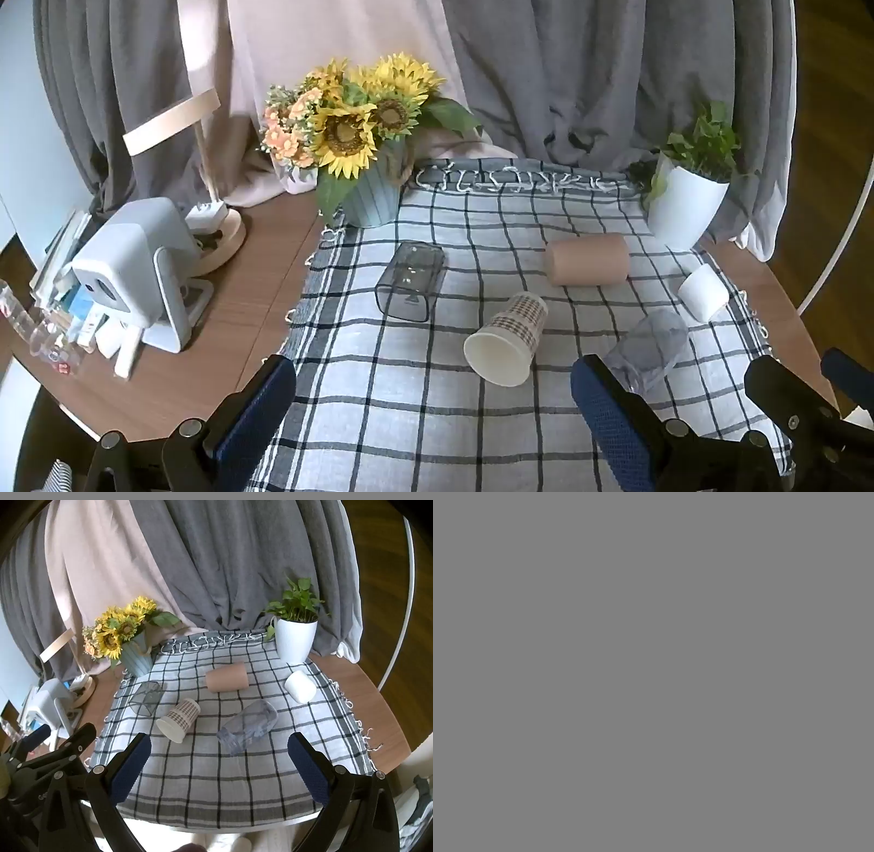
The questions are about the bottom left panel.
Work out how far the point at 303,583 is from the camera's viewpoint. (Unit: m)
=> Approx. 0.404 meters
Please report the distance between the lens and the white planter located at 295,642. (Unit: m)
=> Approx. 0.458 meters
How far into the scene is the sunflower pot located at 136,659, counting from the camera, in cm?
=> Approx. 54.2 centimeters
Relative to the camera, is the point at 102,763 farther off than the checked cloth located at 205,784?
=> Yes
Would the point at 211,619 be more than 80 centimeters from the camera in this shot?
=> No
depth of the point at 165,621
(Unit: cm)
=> Approx. 54.6 centimeters
